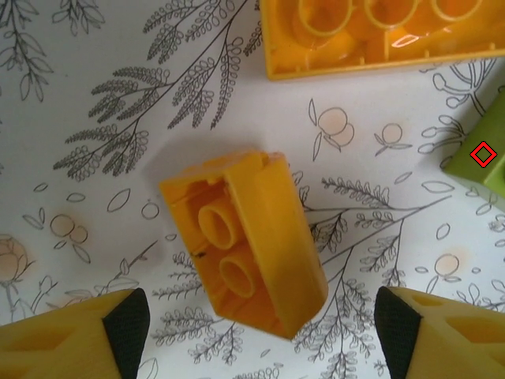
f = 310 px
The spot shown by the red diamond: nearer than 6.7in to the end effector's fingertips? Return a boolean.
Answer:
True
